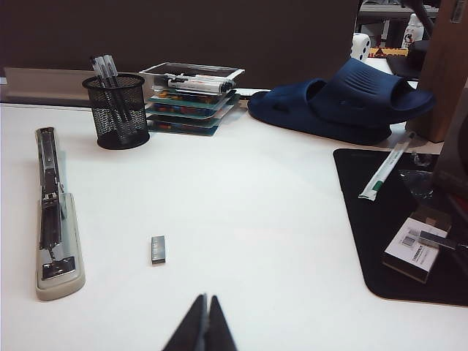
How far does the hand have to reach forward to get level with the stapler @ 61,270?
About 14.0 cm.
Do you need to move left to be aligned with the stapler @ 61,270?
Yes.
